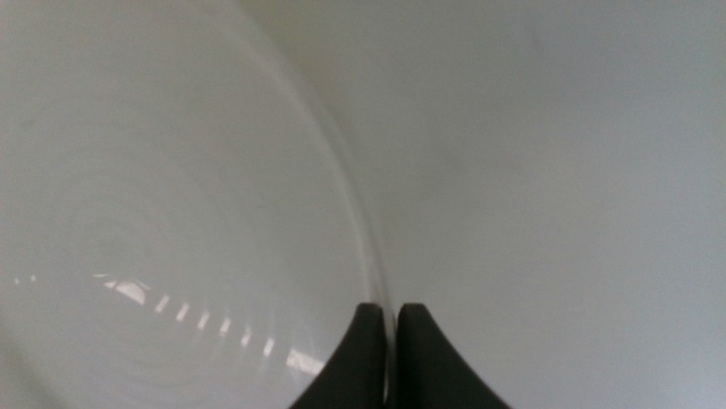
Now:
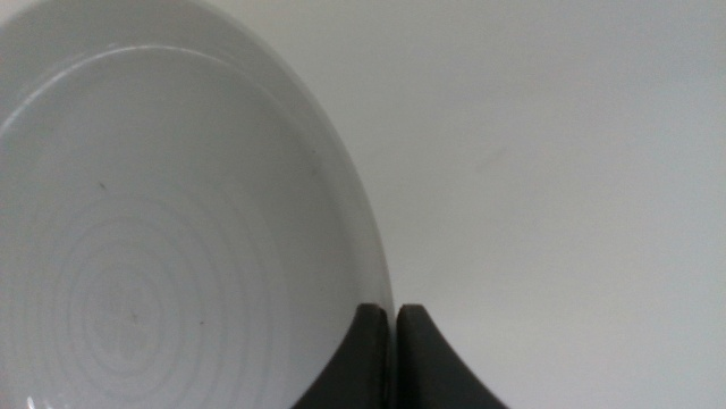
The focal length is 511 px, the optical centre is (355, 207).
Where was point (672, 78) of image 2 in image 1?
out of view
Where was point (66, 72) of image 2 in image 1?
out of view
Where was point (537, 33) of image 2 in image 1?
out of view
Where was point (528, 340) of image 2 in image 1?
out of view
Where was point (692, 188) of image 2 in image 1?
out of view
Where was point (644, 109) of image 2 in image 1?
out of view
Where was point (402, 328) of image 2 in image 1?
on the gripper
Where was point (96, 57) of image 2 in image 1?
out of view
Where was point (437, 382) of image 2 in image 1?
on the gripper
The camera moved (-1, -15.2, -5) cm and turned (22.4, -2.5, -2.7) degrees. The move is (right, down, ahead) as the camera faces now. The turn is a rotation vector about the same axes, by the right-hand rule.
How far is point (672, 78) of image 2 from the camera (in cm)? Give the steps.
Same point in image 1: out of view, so can't triangulate
Estimated depth ≈ 21.3 cm
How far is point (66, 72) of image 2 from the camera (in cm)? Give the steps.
Same point in image 1: out of view, so can't triangulate
Estimated depth ≈ 16.2 cm
